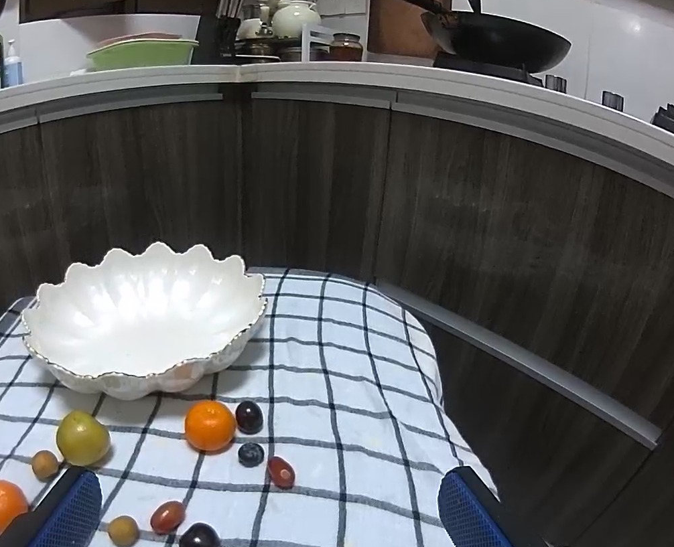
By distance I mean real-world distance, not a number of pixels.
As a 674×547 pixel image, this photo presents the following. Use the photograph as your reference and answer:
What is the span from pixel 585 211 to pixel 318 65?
0.49 meters

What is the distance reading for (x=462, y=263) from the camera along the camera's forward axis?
2.098 ft

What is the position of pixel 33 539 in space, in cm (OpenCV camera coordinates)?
(-5.9, 5.1, 5.2)

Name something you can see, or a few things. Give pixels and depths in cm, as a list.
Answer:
- white bowl (144, 319): 48.5 cm

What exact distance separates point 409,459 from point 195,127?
74.8 cm

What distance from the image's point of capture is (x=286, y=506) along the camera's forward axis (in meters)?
0.28

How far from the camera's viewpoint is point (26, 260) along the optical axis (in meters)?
0.58

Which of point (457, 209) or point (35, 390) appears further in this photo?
point (457, 209)

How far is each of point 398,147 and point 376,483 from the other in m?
0.52

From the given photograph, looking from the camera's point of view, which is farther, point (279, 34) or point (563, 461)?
point (279, 34)

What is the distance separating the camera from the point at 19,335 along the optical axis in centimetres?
41.6

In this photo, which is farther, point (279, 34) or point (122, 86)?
point (279, 34)

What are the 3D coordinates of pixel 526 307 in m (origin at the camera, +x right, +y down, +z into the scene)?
(0.292, 0.041, 0.585)

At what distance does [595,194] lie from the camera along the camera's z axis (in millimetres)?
469

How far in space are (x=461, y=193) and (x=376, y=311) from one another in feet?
0.76

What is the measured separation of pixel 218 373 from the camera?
41.2 centimetres

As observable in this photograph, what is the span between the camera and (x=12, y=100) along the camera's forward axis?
0.47 metres

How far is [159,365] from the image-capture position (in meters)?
0.40
